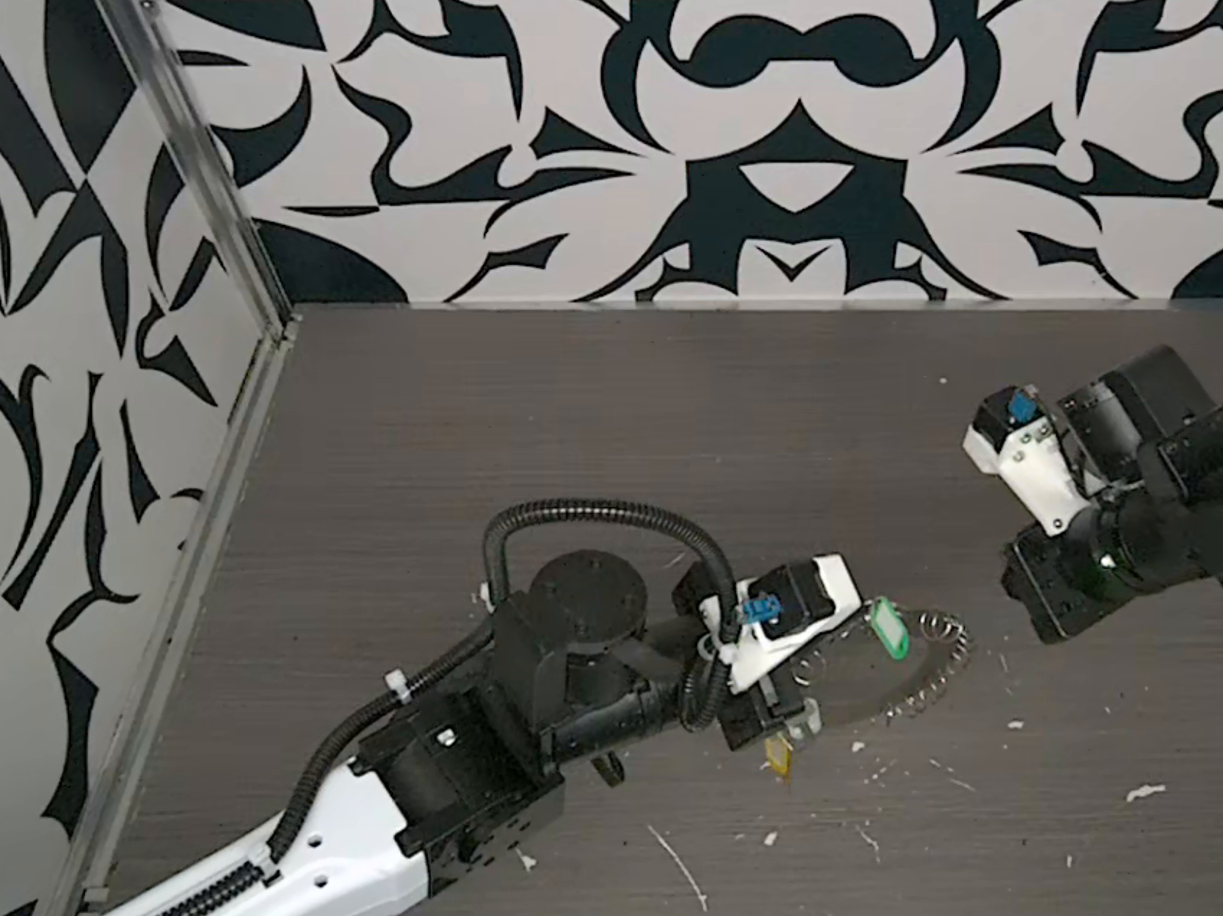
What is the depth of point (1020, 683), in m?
0.95
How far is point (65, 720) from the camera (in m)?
0.91
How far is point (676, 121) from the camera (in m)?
1.09
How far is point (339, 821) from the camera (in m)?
0.50
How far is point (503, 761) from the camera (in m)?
0.53
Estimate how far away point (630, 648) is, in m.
0.51
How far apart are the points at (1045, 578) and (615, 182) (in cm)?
68.6
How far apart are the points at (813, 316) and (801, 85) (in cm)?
28.2
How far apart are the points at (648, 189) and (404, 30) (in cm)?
28.0
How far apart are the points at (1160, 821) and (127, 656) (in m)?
0.92
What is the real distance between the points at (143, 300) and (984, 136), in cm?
83.4
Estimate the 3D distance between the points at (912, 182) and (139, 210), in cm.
75.7
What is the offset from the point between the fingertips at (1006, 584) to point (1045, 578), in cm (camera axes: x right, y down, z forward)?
-0.2, -1.9, -10.3
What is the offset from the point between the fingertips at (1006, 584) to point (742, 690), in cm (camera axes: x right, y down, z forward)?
-17.9, 3.5, -15.2
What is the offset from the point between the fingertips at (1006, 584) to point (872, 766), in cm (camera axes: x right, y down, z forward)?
-7.3, 17.6, 16.1
